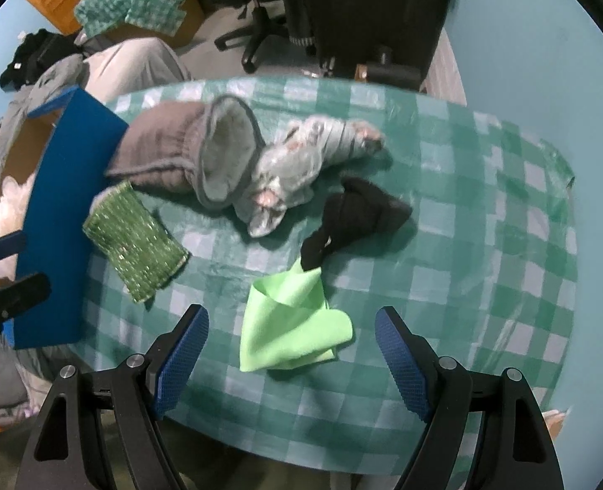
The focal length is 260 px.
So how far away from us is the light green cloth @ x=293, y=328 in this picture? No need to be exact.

7 inches

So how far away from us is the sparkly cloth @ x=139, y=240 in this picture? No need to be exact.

8 inches

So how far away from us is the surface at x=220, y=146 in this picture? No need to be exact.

8 inches

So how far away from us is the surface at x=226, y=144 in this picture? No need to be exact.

8 inches

